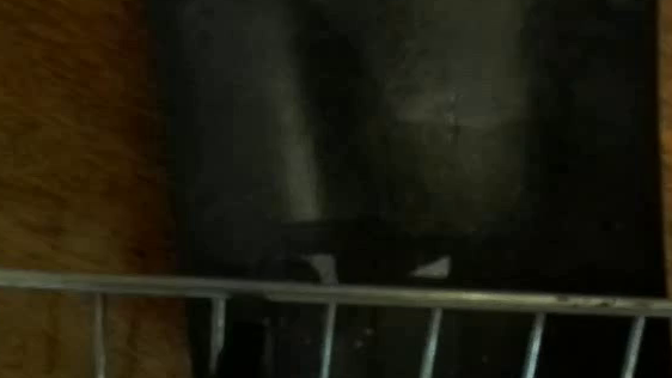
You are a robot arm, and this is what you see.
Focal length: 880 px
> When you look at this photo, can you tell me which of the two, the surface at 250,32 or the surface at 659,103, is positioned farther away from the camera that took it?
surface at 659,103
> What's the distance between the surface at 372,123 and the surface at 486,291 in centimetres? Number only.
4.5
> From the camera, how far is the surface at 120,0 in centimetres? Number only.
18.3
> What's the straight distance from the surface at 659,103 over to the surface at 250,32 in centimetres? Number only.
9.6
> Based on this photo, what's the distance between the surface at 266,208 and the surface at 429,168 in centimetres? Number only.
3.5
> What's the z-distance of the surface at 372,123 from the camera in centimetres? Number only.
18.2
